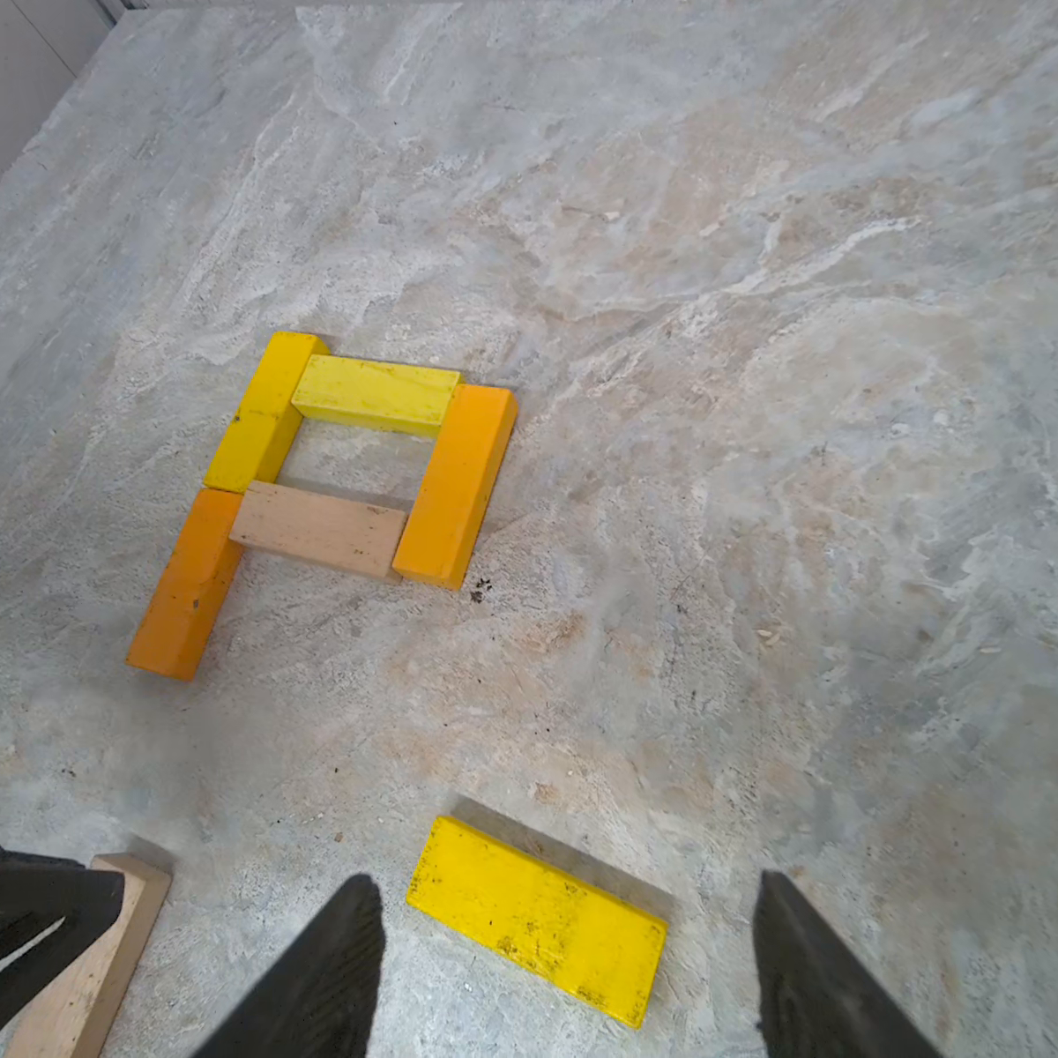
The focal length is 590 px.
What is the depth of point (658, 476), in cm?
27.0
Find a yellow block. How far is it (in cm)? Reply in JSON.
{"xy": [562, 927], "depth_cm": 20.6}
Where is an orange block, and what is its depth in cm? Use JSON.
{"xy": [167, 644], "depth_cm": 28.1}
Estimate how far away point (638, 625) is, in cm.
24.9
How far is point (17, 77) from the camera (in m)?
0.540
